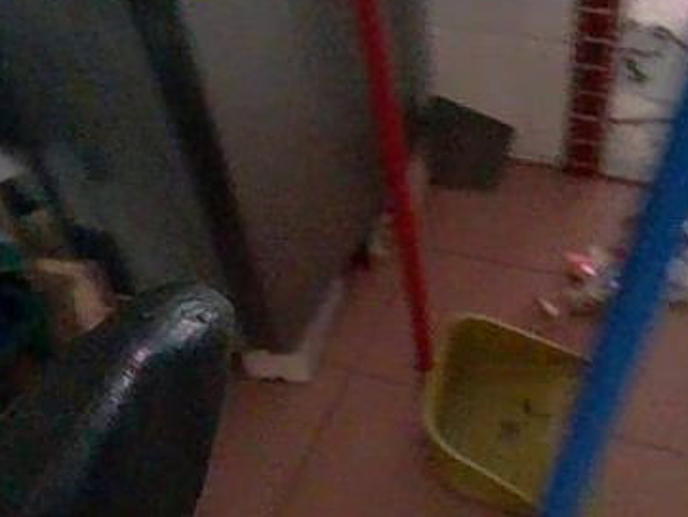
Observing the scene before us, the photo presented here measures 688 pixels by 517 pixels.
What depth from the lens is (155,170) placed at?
92.1 centimetres

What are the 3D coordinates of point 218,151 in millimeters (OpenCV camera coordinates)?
(-135, -115, 863)

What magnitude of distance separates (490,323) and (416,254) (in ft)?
0.813

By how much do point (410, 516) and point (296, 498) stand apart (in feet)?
0.499

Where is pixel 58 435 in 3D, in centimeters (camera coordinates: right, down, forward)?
(-2.4, 1.5, 6.7)

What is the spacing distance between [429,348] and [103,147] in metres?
0.454

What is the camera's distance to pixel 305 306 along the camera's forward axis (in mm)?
1116

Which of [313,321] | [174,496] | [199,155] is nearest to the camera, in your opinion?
[174,496]

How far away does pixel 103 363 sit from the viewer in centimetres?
7.7

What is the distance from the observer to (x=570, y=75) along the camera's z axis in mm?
1330

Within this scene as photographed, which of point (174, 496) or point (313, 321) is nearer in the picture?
point (174, 496)

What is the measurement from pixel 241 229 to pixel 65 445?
87.3 centimetres

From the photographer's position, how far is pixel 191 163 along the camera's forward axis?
891 mm

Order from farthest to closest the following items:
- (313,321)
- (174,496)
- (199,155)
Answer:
(313,321)
(199,155)
(174,496)

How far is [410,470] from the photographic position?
1022 mm

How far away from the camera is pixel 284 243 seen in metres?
1.029

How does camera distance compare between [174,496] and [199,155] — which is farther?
[199,155]

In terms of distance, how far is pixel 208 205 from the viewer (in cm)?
92.5

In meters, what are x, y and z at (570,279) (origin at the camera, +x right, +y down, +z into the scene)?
(0.370, 0.035, 1.240)

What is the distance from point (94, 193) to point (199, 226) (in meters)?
0.147

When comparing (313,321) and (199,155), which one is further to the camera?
(313,321)

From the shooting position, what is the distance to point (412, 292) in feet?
2.957

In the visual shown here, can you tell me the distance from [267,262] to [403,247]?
20.8cm
